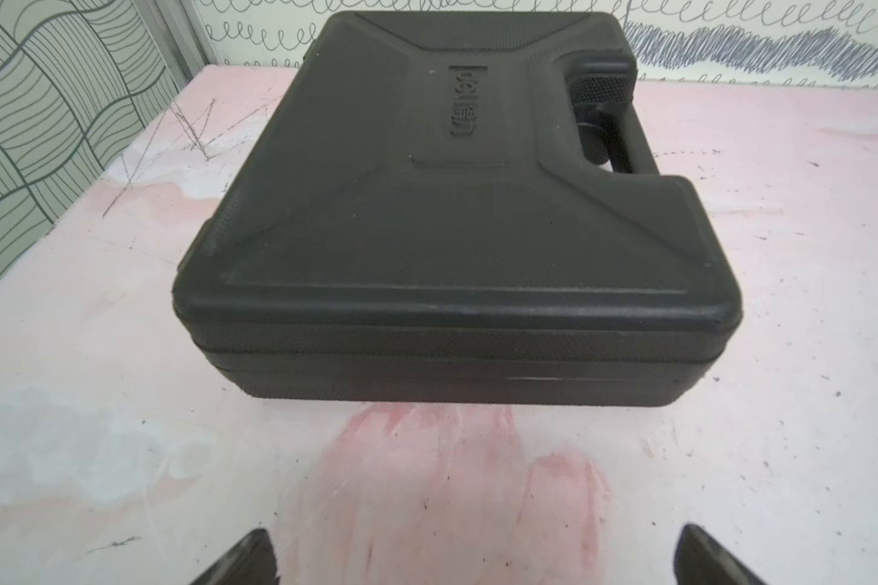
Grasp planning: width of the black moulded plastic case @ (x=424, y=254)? 6.8 inches
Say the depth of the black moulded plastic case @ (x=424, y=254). 5.2 inches
